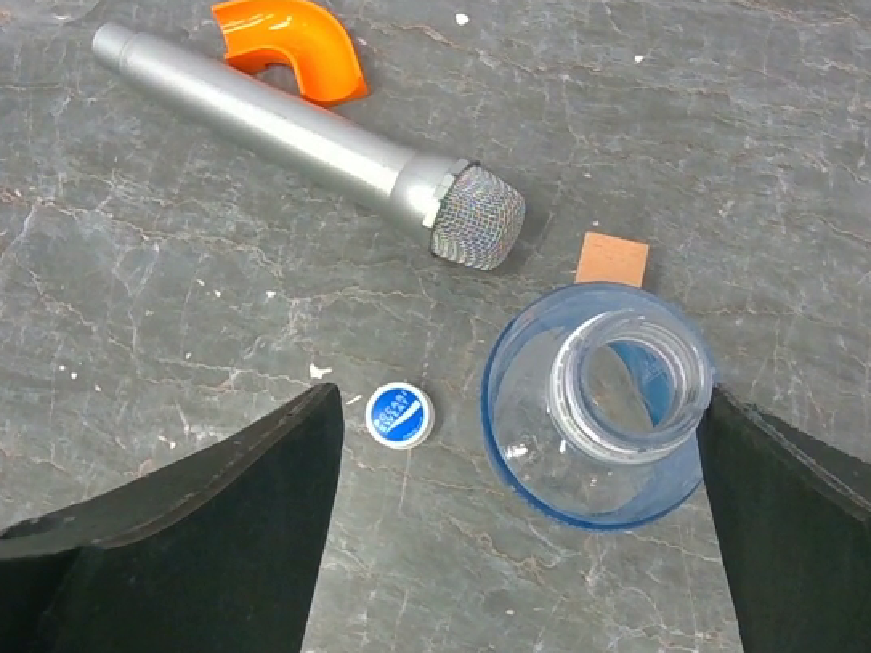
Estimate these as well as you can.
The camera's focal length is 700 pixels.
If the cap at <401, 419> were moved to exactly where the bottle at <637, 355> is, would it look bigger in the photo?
Yes
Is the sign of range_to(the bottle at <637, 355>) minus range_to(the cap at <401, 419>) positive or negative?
Negative
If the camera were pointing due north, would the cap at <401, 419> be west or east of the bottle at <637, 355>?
West
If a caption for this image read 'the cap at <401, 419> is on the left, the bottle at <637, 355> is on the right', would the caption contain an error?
No
